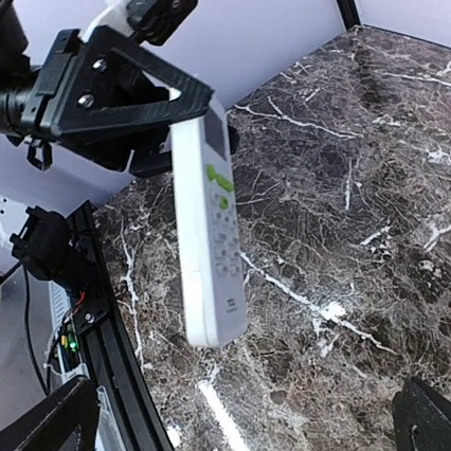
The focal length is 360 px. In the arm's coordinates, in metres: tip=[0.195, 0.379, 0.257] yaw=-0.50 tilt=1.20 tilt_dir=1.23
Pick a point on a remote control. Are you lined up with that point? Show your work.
Remote control: at (215, 307)
Spot straight below the gripper: (353, 449)
Gap right in the image ≈ -0.027 m
Gap up in the image ≈ 0.050 m
Image right, in the arm's axes = (cos(yaw), sin(yaw)) = (cos(-0.50), sin(-0.50)) = (0.878, -0.479)
Image up, in the arm's axes = (-sin(yaw), cos(yaw)) = (0.479, 0.878)
Move = gap right × image right + gap up × image up = -0.027 × (0.878, -0.479) + 0.050 × (0.479, 0.878) = (0.000, 0.057) m
Goal = tip + move = (0.195, 0.379) + (0.000, 0.057) = (0.195, 0.436) m
Length of the move = √(0.000² + 0.057²) = 0.057 m
Lined up (within 0.02 m)? 0.057 ≥ 0.02, so no
